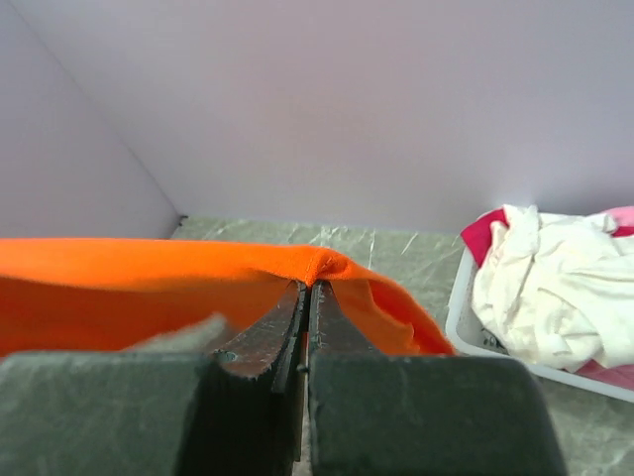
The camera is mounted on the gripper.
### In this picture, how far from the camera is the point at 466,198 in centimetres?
The camera is 70.3 cm from the point at 466,198.

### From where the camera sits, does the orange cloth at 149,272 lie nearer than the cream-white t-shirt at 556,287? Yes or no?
Yes

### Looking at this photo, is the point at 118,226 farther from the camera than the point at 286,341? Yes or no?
Yes

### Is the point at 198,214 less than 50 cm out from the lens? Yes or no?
No

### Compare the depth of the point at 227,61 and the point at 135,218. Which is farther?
The point at 135,218, by depth.

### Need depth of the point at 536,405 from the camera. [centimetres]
The depth is 3.1 cm.

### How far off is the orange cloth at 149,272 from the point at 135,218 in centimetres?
It comes to 91.1 cm.

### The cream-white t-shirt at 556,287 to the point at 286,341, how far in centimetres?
51.7 cm or so.

